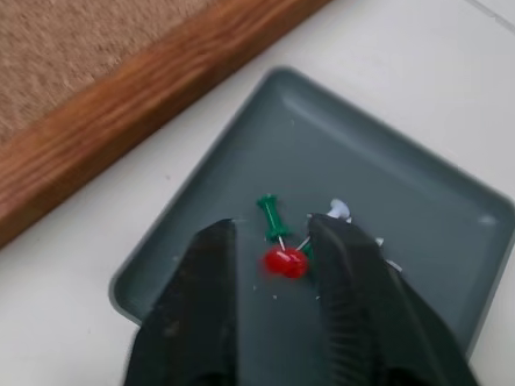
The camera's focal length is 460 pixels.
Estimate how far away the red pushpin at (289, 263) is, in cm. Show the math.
True span ≈ 1.3 cm
Endpoints: (264, 263), (307, 263)
Apparent span = 307 - 264 = 43 px
Depth = focal length × true span / apparent span = 460 × 1.3 / 43 = 13.9 cm
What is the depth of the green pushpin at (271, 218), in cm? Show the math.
True span ≈ 1.7 cm
Endpoints: (262, 196), (284, 248)
Apparent span = √((284 - 262)² + (248 - 196)²) = 56 px
Depth = focal length × true span / apparent span = 460 × 1.7 / 56 = 14.0 cm
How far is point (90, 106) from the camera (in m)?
0.137
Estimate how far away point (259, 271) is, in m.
0.137
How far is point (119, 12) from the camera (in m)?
0.153
